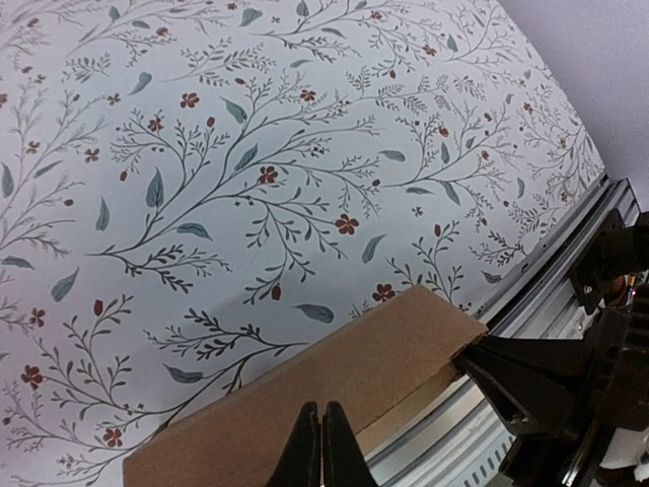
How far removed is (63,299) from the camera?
0.661 ft

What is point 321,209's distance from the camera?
0.272 metres

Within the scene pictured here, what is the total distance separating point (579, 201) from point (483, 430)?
1.102 feet

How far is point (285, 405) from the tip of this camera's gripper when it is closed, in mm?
46

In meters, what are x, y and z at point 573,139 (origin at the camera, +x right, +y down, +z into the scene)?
(0.379, -0.149, 0.412)

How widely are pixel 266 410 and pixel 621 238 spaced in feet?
1.491

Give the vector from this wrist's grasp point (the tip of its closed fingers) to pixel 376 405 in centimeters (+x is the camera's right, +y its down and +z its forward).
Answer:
(2.1, 1.1, 2.8)

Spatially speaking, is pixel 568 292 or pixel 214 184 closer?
pixel 214 184

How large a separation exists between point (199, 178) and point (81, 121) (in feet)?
0.398

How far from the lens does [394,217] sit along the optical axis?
0.289 meters

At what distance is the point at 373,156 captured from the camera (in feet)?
0.973

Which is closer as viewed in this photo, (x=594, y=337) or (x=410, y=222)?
(x=594, y=337)

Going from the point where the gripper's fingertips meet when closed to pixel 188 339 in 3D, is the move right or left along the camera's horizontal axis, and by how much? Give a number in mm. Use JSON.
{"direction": "left", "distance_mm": 94}

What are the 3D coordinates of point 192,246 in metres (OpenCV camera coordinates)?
(-0.093, 0.006, 0.238)

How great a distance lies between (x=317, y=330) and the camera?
25.0 centimetres

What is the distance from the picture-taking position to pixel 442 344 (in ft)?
0.454

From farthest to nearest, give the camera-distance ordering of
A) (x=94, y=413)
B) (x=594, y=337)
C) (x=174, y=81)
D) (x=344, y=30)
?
1. (x=344, y=30)
2. (x=174, y=81)
3. (x=94, y=413)
4. (x=594, y=337)

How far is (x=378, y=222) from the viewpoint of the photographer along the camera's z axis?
0.283 metres

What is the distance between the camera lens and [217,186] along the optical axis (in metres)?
0.253

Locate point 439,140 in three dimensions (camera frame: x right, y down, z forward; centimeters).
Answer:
(11.8, -9.8, 32.4)

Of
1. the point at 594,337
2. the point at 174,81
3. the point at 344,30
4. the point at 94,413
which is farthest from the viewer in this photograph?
the point at 344,30

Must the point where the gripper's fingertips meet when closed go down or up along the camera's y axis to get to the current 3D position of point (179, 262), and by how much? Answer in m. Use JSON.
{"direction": "up", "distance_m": 0.036}

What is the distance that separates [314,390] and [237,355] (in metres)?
0.112

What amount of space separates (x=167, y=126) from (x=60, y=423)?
248 mm

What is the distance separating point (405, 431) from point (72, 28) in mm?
491

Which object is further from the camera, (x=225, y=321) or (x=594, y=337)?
(x=225, y=321)

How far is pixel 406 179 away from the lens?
301 mm
